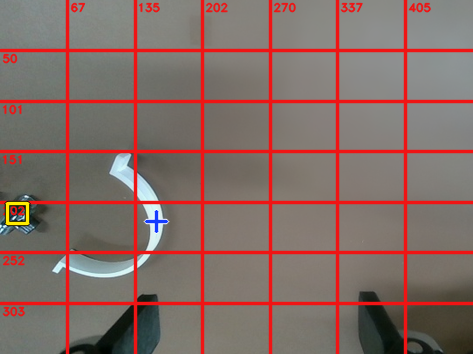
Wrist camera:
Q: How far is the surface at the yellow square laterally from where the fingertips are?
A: From here, 0.33 m left.
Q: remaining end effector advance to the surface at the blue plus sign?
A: About 0.26 m.
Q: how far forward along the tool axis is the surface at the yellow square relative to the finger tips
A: 0.26 m forward.
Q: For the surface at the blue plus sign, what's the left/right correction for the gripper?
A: It's 0.15 m left.
